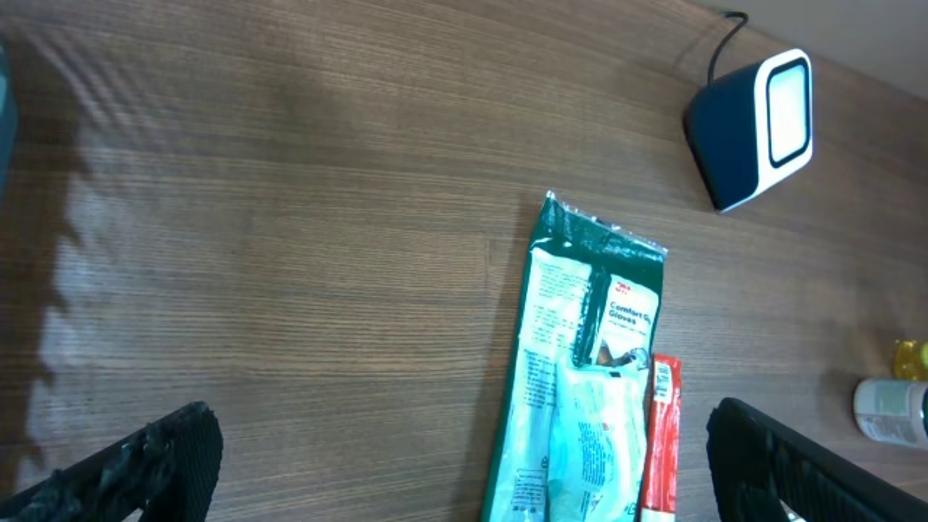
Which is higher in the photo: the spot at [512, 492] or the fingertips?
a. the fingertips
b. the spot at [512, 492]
a.
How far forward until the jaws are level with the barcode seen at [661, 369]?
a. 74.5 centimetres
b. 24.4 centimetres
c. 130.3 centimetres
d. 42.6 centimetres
b.
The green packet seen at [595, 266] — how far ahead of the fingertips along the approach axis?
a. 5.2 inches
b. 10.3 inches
b.
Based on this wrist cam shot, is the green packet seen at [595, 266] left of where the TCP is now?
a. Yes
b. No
b.
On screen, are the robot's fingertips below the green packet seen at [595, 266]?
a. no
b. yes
b.
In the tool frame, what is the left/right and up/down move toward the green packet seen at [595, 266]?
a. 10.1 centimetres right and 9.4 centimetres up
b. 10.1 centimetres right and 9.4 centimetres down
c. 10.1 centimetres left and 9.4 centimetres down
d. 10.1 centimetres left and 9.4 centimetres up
b.
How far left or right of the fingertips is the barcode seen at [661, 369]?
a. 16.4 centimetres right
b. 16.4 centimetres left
a.
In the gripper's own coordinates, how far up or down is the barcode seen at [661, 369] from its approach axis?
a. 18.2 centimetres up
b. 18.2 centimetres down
b.
